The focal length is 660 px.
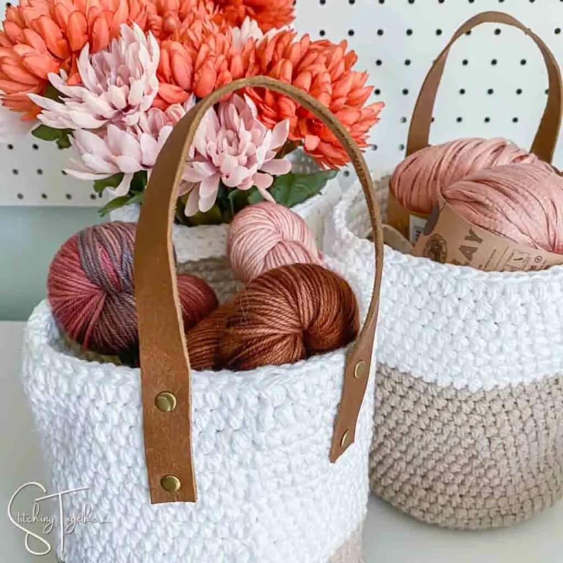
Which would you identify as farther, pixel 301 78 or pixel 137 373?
pixel 301 78

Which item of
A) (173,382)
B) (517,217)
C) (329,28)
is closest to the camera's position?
(173,382)

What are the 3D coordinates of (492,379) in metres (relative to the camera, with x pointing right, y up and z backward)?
(0.14, -0.07, -0.45)

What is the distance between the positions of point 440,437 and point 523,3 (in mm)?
425

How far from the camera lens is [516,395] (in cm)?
46

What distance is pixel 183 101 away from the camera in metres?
0.47

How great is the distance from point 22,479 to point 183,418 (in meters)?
0.30

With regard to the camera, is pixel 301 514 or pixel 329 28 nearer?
pixel 301 514

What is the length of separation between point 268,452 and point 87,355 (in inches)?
6.1

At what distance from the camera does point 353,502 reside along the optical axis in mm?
416

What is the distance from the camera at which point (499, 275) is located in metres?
0.42

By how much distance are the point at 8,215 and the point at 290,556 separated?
0.58 meters

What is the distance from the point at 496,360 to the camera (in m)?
0.44

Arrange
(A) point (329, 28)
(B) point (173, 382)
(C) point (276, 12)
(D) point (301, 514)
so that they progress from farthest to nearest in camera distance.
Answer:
(A) point (329, 28) > (C) point (276, 12) > (D) point (301, 514) > (B) point (173, 382)

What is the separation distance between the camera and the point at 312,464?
368mm

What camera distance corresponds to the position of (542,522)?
0.52m

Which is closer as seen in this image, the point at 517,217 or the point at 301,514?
the point at 301,514

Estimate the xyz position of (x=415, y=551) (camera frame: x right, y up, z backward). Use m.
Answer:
(0.10, -0.20, -0.49)

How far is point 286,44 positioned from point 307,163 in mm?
172

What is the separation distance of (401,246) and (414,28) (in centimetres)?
24

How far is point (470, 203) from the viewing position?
459 mm

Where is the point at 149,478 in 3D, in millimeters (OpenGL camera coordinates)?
(-68, -102, -339)

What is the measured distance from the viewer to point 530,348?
0.44m
